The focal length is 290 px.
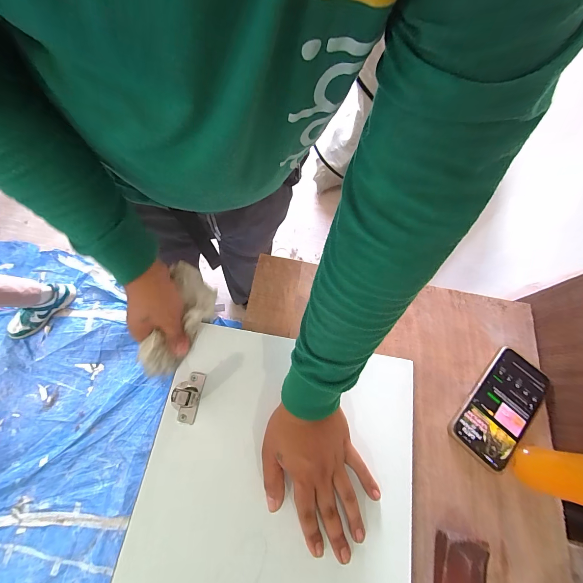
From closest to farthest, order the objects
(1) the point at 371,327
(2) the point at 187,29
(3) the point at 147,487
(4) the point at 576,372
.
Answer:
(2) the point at 187,29, (1) the point at 371,327, (3) the point at 147,487, (4) the point at 576,372

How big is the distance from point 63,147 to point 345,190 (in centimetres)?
27.7

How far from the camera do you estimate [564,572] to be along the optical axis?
0.352 m

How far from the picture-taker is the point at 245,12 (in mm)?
147

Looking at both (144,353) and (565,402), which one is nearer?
(144,353)

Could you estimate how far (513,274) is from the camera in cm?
53.9

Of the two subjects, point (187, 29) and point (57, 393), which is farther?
point (57, 393)

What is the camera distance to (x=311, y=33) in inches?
6.52

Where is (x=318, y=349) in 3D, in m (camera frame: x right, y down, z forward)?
(0.027, 0.059, 0.297)

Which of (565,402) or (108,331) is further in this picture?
(108,331)

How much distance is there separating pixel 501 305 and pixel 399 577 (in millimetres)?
402

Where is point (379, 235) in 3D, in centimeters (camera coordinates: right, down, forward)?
(7.1, -4.5, 23.4)

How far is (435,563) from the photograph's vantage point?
1.119ft

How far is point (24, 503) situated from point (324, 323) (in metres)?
1.291

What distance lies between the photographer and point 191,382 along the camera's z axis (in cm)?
37.9

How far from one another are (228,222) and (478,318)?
0.471 metres

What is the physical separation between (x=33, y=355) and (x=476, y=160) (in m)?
1.434

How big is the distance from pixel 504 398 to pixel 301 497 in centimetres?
31.6

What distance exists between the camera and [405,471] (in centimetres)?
36.2

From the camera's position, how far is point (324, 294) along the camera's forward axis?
284 mm

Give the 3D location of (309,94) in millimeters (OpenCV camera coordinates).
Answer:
(13, -145, 213)

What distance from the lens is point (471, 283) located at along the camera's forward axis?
61.7cm

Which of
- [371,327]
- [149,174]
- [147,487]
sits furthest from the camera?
[147,487]
